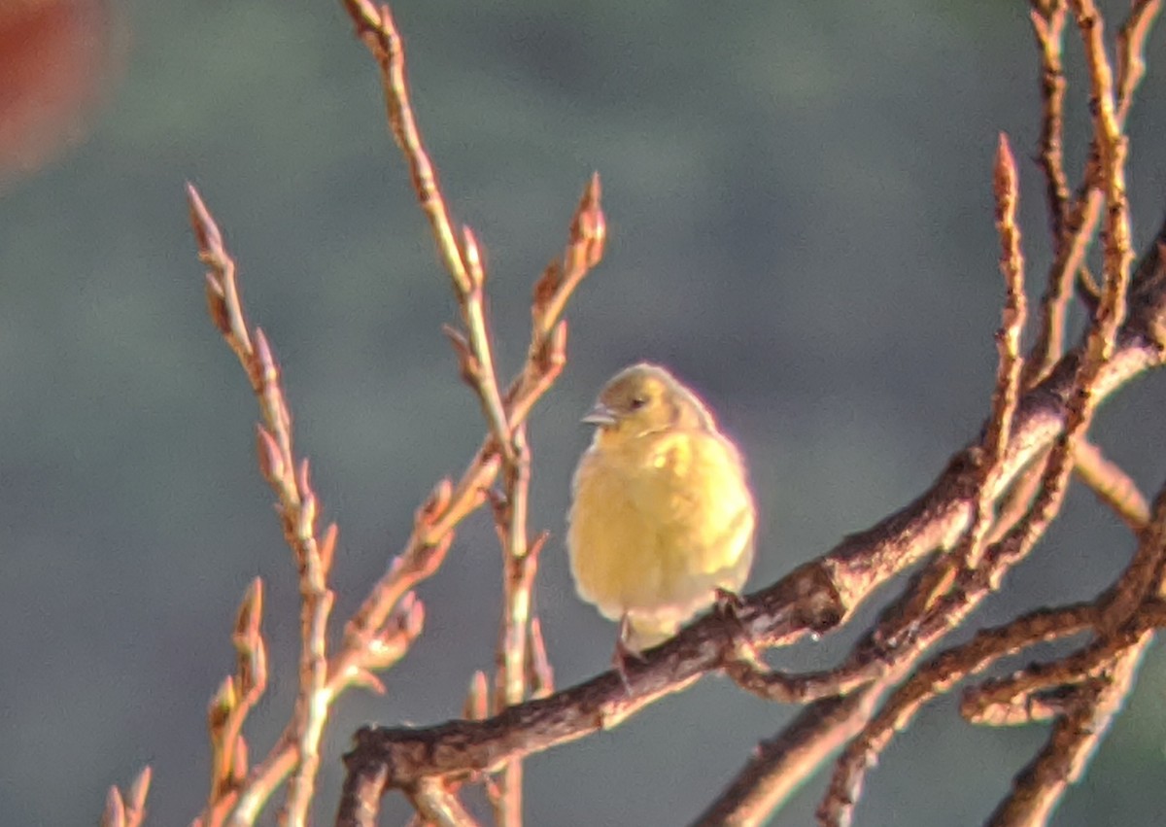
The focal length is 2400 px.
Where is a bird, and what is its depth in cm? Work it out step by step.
Location: (658, 508)
Edges: (625, 681), (658, 366)
Size in pixels = √((658 − 625)² + (681 − 366)²) = 317 px
True size ≈ 8.8 cm
Distance = focal length × true size / size in pixels = 2400 × 8.8 / 317 = 66.6 cm
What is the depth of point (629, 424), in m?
0.697
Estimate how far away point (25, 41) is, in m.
0.913
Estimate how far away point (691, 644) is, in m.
0.493
